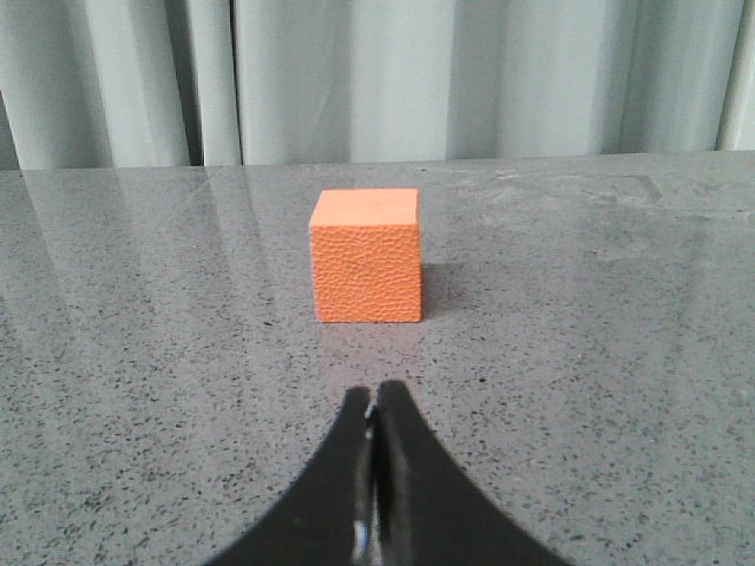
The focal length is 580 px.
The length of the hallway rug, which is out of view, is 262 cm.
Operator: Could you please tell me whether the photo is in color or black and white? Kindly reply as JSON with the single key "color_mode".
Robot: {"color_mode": "color"}
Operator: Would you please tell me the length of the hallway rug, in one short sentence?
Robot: The hallway rug is 262 cm long.
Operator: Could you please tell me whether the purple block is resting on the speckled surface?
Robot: Yes, but the block is orange.
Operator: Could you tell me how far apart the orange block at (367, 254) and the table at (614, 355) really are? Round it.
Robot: 14 cm
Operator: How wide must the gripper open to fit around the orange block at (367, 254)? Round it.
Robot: 6 cm
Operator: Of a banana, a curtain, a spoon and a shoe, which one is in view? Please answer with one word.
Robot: Curtain
